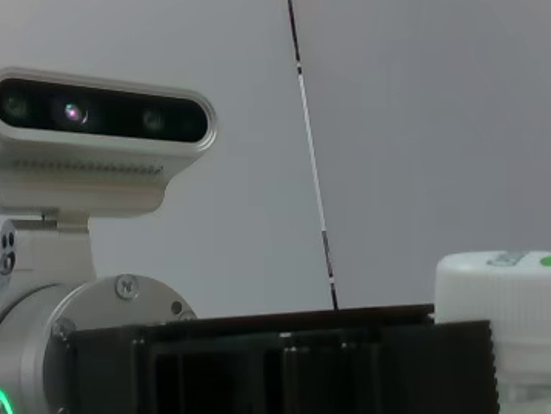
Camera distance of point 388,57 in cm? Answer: approx. 81.0cm
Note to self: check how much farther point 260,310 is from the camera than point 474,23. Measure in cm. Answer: approx. 19.9cm
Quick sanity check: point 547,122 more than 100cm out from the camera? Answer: no
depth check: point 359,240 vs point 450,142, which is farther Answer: point 359,240
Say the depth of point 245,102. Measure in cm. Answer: approx. 91.5cm
